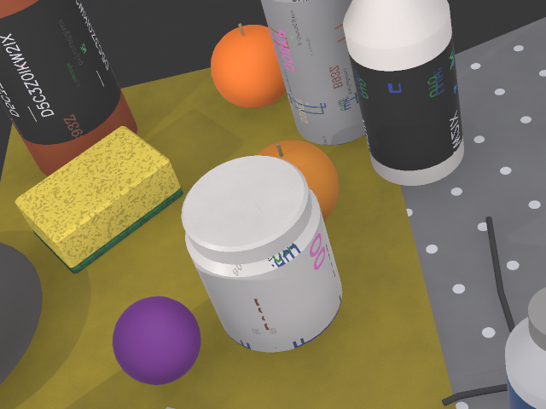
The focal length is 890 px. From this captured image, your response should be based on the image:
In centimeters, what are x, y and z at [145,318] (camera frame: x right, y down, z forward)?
(-7.5, 6.7, 52.4)

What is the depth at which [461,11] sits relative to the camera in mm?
1914

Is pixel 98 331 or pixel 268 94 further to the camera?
pixel 268 94

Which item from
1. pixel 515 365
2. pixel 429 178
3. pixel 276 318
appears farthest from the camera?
pixel 429 178

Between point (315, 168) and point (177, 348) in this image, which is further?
point (315, 168)

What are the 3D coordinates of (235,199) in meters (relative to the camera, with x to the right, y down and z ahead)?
(-0.021, -0.003, 0.506)

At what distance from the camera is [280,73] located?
68.4 cm

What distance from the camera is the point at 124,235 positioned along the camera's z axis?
2.129 feet

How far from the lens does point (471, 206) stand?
59.9cm

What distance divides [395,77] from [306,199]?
0.365ft

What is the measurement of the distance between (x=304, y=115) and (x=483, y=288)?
0.187 meters

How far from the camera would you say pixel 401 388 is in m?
0.514

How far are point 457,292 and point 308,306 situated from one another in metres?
0.099

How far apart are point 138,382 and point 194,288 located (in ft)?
0.251

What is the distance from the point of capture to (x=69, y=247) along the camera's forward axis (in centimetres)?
62.1

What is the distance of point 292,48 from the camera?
0.603 meters

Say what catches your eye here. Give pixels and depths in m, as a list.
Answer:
- ball (156, 340): 0.518 m
- sponge (100, 198): 0.630 m

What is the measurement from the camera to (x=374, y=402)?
512 mm
